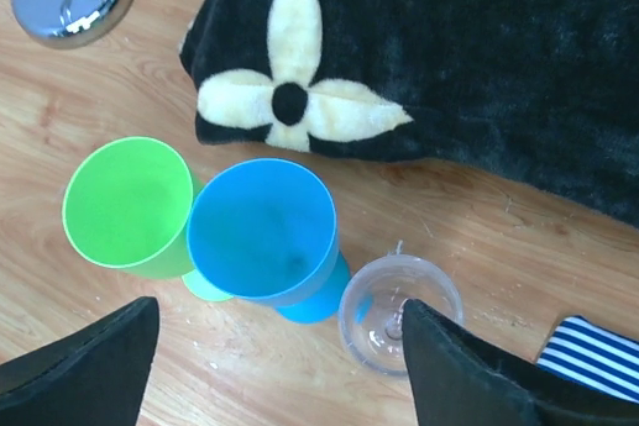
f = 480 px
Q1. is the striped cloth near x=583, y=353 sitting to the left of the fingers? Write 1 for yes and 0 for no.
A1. 0

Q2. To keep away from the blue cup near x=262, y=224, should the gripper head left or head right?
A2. right

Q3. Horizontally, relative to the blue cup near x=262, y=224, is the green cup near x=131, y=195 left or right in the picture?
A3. left

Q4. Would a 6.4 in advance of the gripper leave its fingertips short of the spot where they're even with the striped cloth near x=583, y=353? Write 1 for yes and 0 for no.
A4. 0

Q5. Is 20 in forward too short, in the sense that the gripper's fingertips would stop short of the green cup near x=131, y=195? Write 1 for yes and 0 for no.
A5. 0

